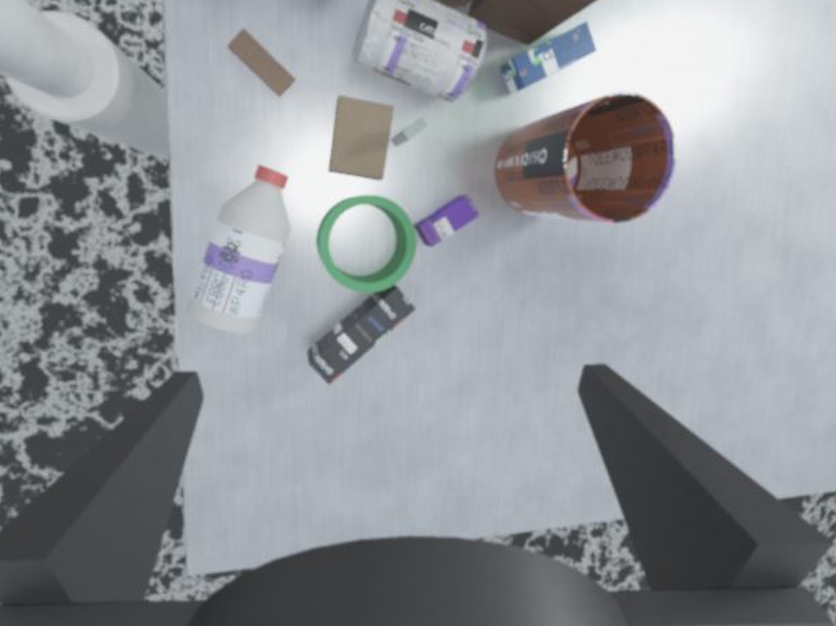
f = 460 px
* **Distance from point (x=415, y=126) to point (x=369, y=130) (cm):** 5
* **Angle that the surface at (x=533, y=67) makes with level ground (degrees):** 0
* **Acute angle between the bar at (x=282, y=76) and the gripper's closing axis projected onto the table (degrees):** 44
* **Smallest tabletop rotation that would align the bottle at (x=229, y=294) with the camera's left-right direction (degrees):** 68
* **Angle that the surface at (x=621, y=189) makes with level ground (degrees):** 89
